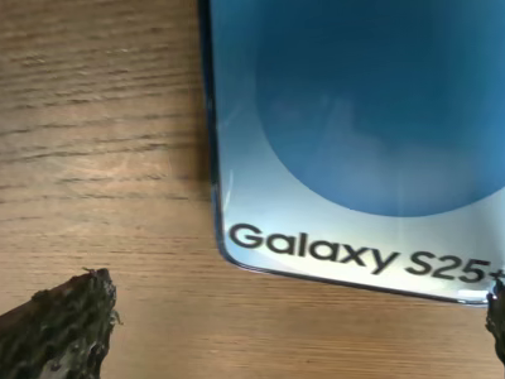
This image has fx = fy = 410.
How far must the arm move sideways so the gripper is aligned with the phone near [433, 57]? 0.9 inches right
